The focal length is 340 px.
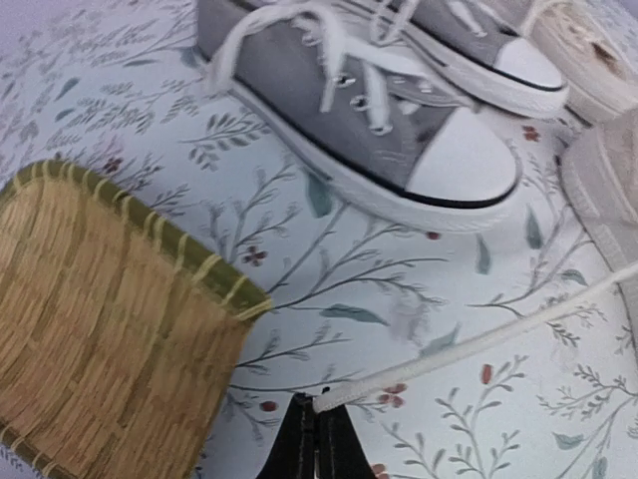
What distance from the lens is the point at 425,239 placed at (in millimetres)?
187

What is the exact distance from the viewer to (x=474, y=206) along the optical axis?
0.155 m

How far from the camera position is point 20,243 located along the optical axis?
169 millimetres

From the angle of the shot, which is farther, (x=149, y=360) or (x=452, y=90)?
(x=452, y=90)

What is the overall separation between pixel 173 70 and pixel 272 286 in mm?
198

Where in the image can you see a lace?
(478, 339)

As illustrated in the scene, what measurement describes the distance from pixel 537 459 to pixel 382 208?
0.175m

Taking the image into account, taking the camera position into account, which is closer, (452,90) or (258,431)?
(258,431)

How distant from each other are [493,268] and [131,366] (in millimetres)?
205

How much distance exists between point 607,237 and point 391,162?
16.4 cm

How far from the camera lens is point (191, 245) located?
0.147m

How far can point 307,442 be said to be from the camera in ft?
0.226

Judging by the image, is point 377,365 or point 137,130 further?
point 137,130

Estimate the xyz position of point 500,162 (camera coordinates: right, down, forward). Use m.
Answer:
(0.097, -0.038, 0.158)

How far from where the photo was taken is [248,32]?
173 mm

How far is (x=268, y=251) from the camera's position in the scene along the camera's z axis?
184 millimetres

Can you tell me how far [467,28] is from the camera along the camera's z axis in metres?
0.196

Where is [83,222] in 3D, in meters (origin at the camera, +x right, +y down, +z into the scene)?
(-0.139, -0.007, 0.170)
